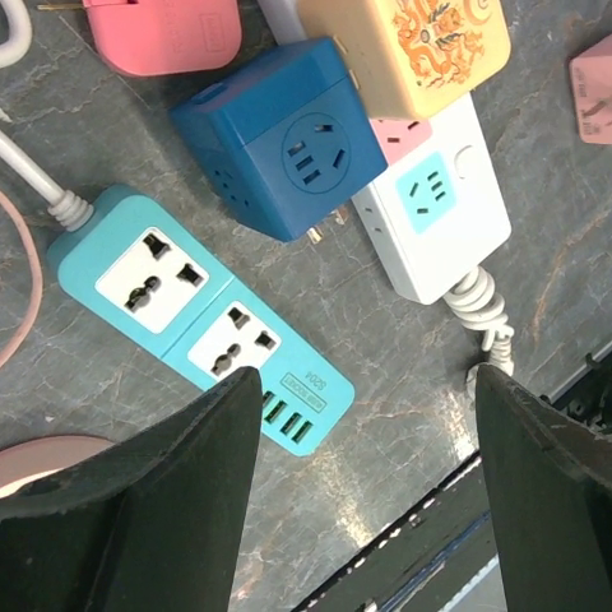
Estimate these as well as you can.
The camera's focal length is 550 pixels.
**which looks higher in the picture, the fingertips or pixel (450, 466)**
In the picture, the fingertips appear higher than pixel (450, 466).

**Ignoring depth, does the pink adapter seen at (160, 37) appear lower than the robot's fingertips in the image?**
No.

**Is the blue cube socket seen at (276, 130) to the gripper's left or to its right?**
For the blue cube socket seen at (276, 130), it's left.

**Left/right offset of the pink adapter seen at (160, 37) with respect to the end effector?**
Around 8.0 centimeters to the left.

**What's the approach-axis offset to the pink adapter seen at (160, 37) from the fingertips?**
About 13.6 centimeters along the axis.

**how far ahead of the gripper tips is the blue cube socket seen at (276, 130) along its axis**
Estimated 10.1 centimeters.

